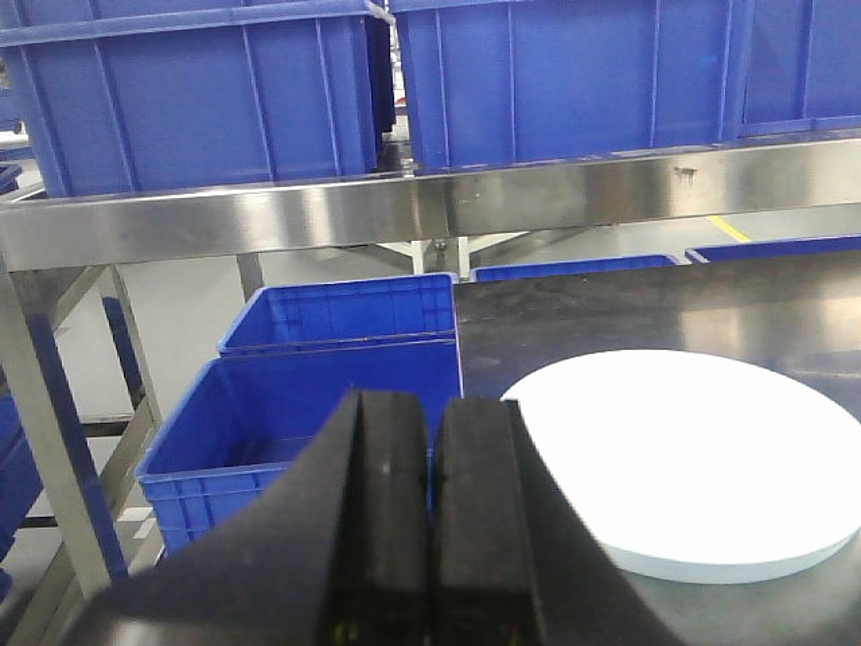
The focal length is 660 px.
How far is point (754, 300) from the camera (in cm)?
52.6
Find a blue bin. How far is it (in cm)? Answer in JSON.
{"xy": [159, 94], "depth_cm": 61.9}
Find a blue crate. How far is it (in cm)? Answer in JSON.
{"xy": [540, 80], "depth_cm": 65.2}
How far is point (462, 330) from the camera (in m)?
0.54
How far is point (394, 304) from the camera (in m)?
1.40
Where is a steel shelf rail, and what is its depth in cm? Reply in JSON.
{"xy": [799, 171], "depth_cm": 59.5}
